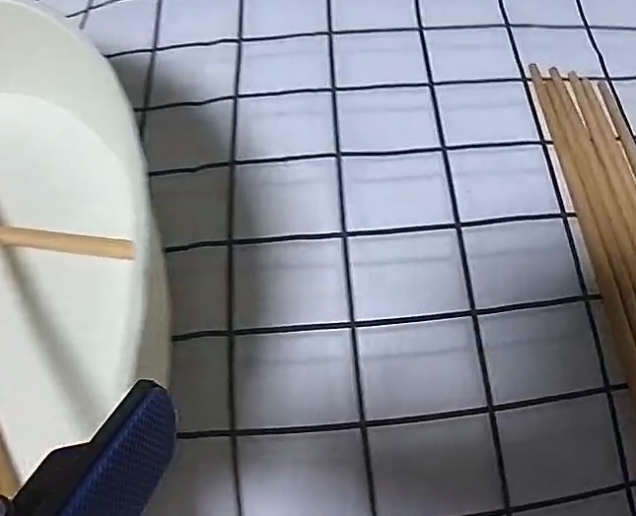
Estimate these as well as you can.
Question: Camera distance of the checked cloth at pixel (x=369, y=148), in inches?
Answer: 10.4 in

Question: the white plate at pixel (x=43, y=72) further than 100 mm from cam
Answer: yes

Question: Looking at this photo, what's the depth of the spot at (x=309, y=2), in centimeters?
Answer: 30.1 cm

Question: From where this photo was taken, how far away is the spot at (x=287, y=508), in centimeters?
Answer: 20.0 cm

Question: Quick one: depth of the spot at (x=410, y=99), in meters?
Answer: 0.275 m

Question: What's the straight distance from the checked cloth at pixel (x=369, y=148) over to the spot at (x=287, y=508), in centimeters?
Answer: 15.5 cm

